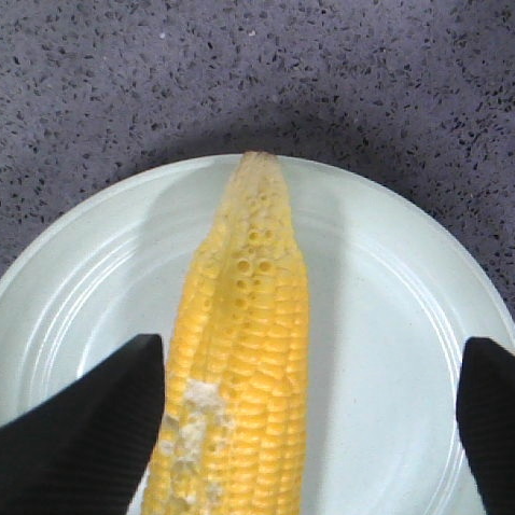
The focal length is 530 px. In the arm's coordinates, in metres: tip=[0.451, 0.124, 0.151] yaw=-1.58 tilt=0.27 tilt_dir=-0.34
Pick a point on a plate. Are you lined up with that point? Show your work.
Plate: pixel (403, 324)
Spot straight below the gripper: (306, 335)
Error right in the image ≈ 0.037 m
Error up in the image ≈ -0.008 m (as if seen from straight overhead; perspective puts the point's pixel above the landing spot)
Image right, in the arm's axes = (cos(yaw), sin(yaw)) = (cos(-1.58), sin(-1.58)) = (-0.009, -1.000)
Image up, in the arm's axes = (-sin(yaw), cos(yaw)) = (1.000, -0.009)
Move = error right · image right + error up · image up = 0.037 · (-0.009, -1.000) + (-0.008) · (1.000, -0.009) = (-0.008, -0.037) m
Goal = tip + move = (0.451, 0.124) + (-0.008, -0.037) = (0.443, 0.087) m
Length of the move = √((-0.008)² + (-0.037)²) = 0.038 m
Lined up (within 0.02 m)? 0.038 ≥ 0.02, so no
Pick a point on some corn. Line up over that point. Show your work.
Corn: pixel (247, 324)
Spot straight below the gripper: (306, 335)
Error right in the image ≈ -0.017 m
Error up in the image ≈ 0.003 m
Image right, in the arm's axes = (cos(yaw), sin(yaw)) = (cos(-1.58), sin(-1.58)) = (-0.009, -1.000)
Image up, in the arm's axes = (-sin(yaw), cos(yaw)) = (1.000, -0.009)
Move = error right · image right + error up · image up = -0.017 · (-0.009, -1.000) + 0.003 · (1.000, -0.009) = (0.003, 0.017) m
Goal = tip + move = (0.451, 0.124) + (0.003, 0.017) = (0.454, 0.141) m
Length of the move = √(0.003² + 0.017²) = 0.017 m
Lined up before moving (within 0.02 m)? 0.017 < 0.02, so yes
